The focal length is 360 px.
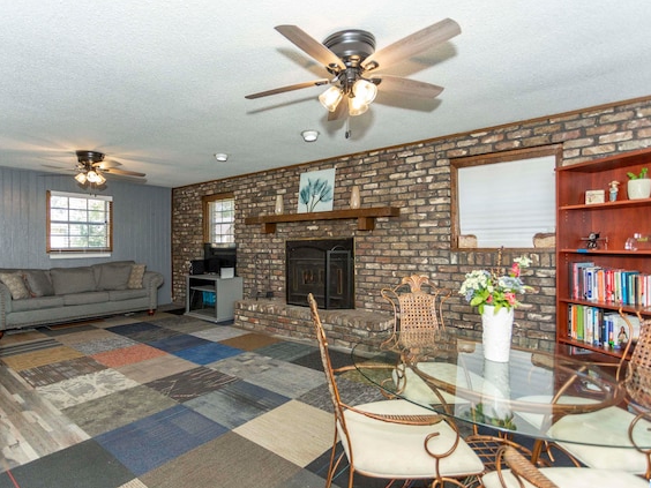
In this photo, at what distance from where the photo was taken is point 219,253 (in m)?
6.46

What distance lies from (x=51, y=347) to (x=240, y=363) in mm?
2436

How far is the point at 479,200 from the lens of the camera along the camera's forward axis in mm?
3813

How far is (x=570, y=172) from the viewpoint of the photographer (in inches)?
123

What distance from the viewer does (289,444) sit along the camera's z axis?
222cm

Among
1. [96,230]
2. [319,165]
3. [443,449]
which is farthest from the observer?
[96,230]

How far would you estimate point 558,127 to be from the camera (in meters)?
3.32

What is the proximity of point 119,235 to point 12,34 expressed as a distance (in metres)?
5.28

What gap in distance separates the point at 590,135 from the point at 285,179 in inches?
142

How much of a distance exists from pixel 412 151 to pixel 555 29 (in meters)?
2.18

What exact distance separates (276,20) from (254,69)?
1.81 ft

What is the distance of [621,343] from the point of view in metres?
2.81

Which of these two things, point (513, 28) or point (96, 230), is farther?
point (96, 230)

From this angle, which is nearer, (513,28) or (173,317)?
(513,28)

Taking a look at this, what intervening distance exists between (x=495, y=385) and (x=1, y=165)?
680cm

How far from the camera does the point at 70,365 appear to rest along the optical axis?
3536mm

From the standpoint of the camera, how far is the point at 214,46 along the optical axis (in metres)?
2.04

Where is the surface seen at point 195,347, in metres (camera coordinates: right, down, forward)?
(-1.53, 1.22, 4.16)

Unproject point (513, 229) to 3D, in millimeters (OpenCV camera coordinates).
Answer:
(1837, -147, 3638)

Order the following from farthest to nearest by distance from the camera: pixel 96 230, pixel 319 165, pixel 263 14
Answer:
pixel 96 230 → pixel 319 165 → pixel 263 14

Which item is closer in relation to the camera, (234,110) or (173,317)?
(234,110)

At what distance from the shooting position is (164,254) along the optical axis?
726 centimetres

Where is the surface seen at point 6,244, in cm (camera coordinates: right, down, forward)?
(-490, 0, 530)
